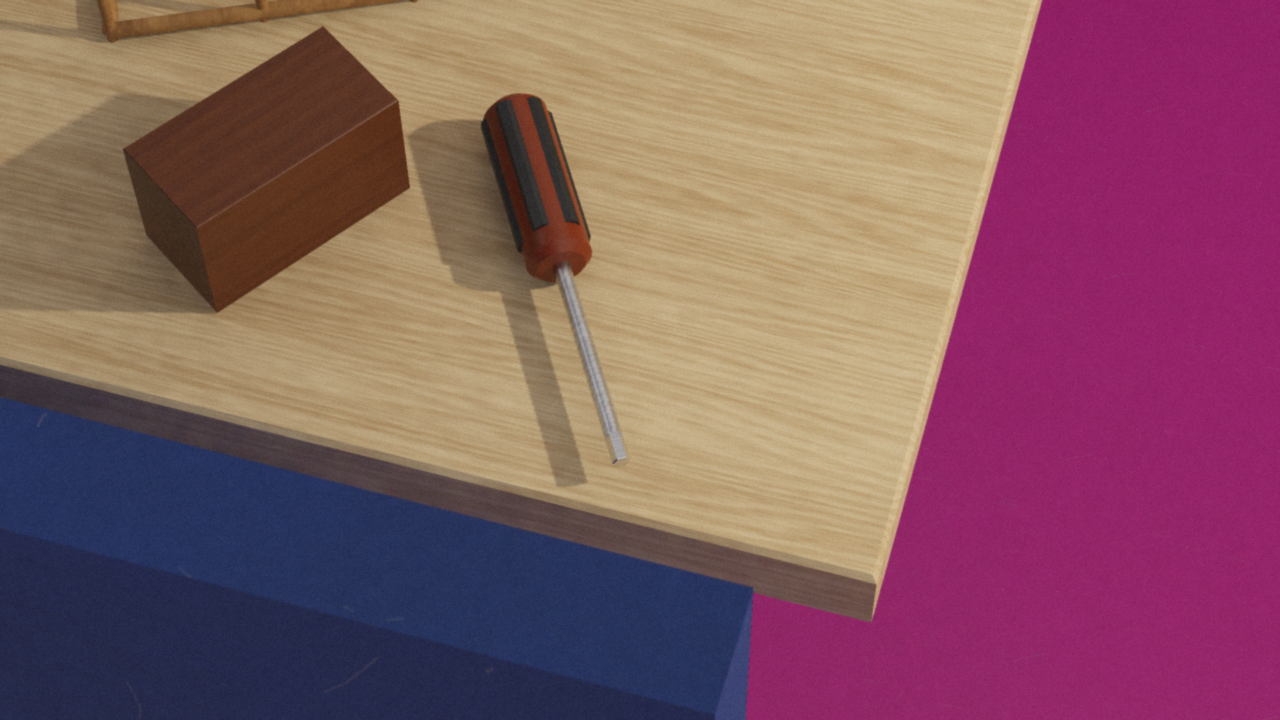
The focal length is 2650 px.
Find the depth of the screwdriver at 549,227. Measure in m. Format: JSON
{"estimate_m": 0.888}

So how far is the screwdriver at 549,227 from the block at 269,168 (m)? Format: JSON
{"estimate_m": 0.095}

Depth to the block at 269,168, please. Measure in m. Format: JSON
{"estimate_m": 0.871}

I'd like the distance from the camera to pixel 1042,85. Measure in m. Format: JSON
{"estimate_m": 1.938}

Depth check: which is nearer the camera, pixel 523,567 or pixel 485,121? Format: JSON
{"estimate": "pixel 523,567"}

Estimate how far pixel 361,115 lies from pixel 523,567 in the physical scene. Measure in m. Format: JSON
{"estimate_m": 0.534}

